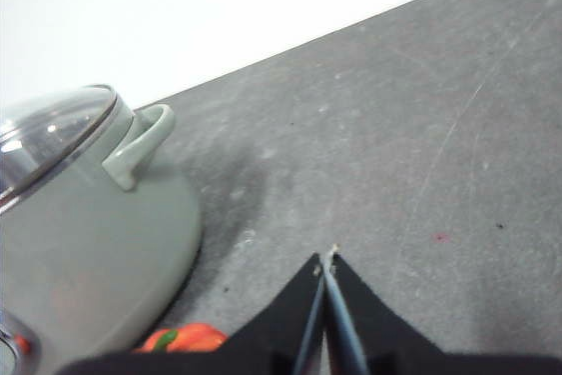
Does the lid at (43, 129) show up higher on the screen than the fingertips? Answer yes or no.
Yes.
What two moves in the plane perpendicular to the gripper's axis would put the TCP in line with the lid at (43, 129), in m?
Left: 0.253 m, down: 0.035 m.
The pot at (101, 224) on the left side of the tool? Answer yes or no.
Yes.
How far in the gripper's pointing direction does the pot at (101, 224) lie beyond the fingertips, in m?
0.133 m.
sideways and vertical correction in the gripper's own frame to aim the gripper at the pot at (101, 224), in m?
Left: 0.137 m, down: 0.055 m.
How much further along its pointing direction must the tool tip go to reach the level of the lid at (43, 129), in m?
0.281 m.
